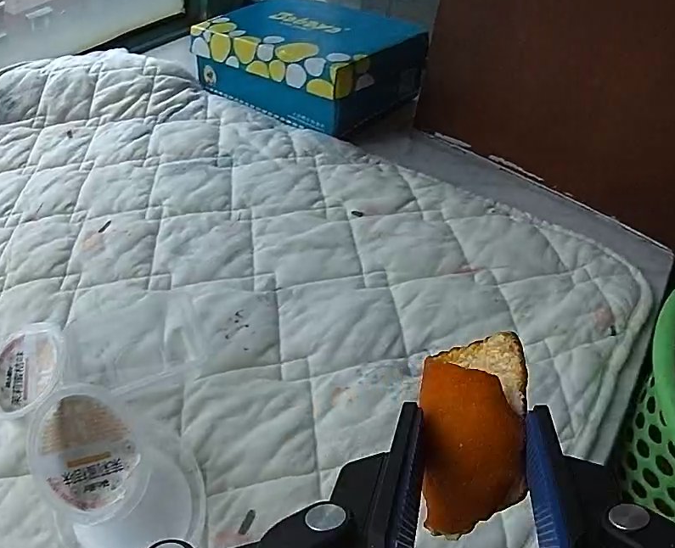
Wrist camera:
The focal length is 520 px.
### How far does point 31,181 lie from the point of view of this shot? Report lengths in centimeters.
approx. 45.0 cm

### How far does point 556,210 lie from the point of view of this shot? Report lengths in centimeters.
approx. 44.4 cm

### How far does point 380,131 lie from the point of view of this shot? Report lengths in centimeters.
approx. 52.7 cm

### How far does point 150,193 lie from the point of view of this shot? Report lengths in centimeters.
approx. 43.7 cm

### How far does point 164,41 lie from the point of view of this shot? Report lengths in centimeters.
approx. 71.3 cm

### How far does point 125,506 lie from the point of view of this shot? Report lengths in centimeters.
approx. 22.7 cm

